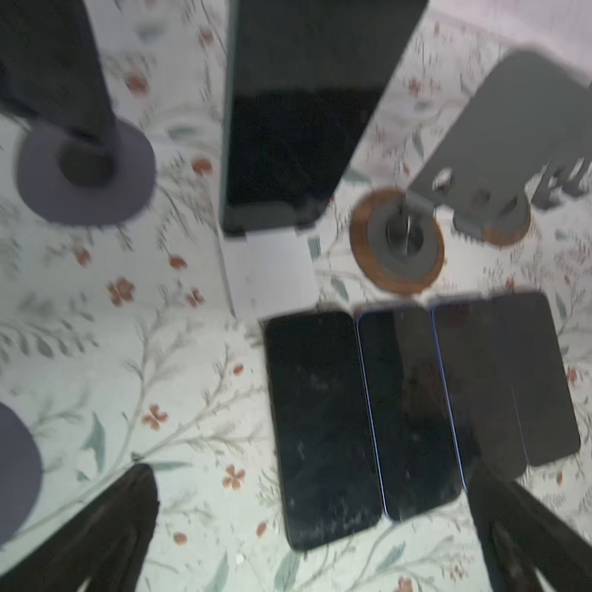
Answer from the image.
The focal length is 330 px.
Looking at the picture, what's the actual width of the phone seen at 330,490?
Approximately 2.7 in.
